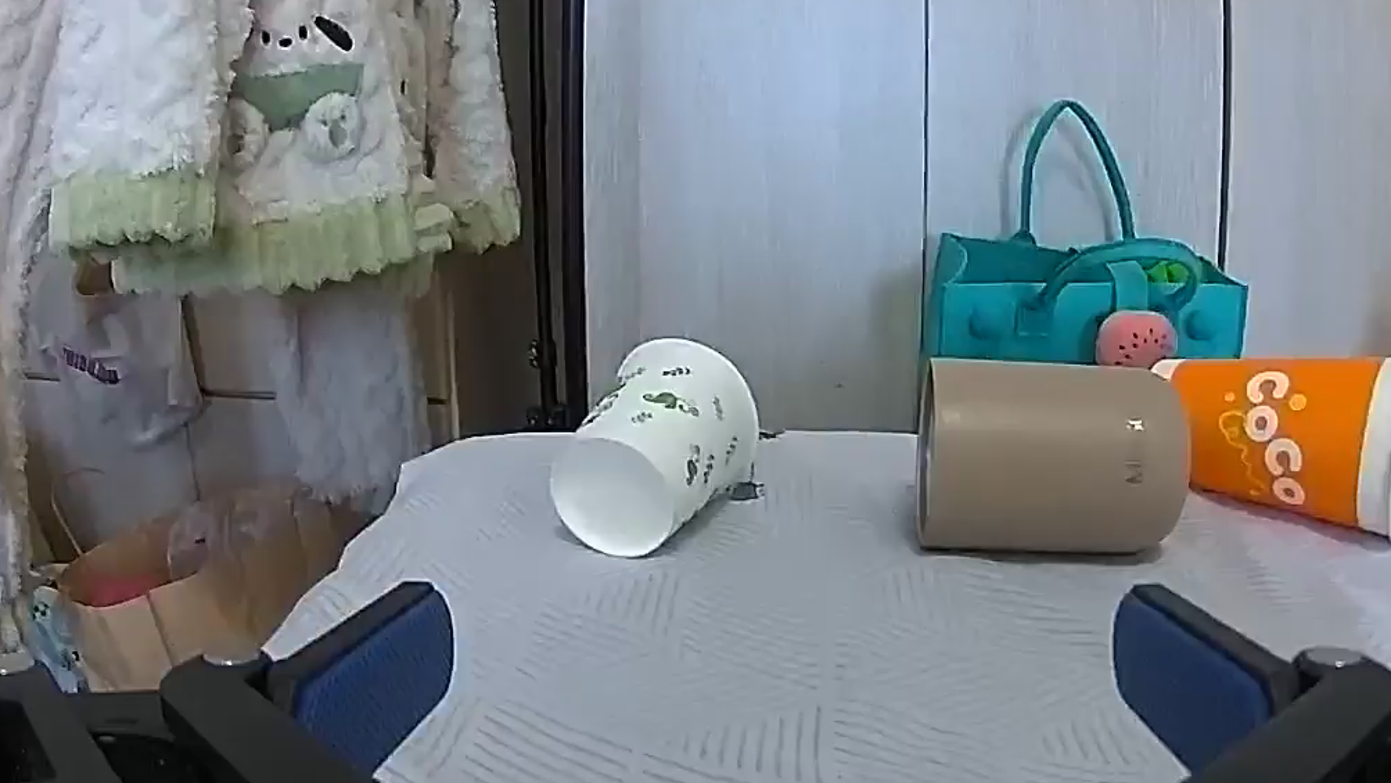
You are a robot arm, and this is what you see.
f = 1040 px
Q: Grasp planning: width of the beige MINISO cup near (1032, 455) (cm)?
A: 7
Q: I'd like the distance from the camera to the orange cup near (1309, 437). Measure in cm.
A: 41
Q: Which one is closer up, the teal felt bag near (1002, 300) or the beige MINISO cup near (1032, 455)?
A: beige MINISO cup
